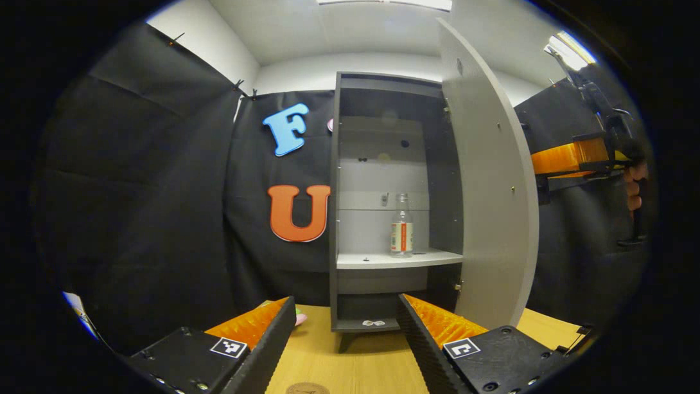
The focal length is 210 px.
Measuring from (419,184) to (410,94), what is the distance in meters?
0.386

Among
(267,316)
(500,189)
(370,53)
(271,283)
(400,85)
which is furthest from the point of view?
(370,53)

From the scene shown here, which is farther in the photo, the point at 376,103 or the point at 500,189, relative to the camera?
the point at 376,103

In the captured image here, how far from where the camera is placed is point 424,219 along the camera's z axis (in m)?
0.752

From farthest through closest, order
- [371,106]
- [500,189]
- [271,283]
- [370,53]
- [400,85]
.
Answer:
[370,53] > [271,283] > [371,106] > [400,85] > [500,189]

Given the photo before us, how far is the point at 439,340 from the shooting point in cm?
7.3

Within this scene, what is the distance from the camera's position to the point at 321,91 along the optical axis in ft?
3.626

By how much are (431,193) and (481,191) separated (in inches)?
12.40

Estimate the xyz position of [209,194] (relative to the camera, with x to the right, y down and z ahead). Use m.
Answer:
(-0.646, -0.023, 0.791)

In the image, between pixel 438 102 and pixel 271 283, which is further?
pixel 271 283

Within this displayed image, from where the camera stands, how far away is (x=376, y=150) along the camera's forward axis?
2.573ft

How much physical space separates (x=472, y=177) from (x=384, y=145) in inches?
16.26

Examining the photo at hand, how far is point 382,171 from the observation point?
0.772m

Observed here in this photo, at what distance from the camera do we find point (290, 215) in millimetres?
907

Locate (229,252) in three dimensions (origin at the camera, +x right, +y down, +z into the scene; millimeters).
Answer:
(-594, 303, 853)

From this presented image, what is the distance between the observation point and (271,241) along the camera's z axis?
878 millimetres

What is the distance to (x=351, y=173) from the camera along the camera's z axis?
2.517 ft

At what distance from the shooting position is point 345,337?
50.5cm

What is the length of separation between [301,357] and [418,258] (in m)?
0.452

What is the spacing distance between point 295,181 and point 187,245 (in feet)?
1.990

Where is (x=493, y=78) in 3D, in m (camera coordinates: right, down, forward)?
(0.324, -0.317, 0.307)

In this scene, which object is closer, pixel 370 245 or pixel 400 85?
pixel 400 85

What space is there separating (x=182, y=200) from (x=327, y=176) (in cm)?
67.6
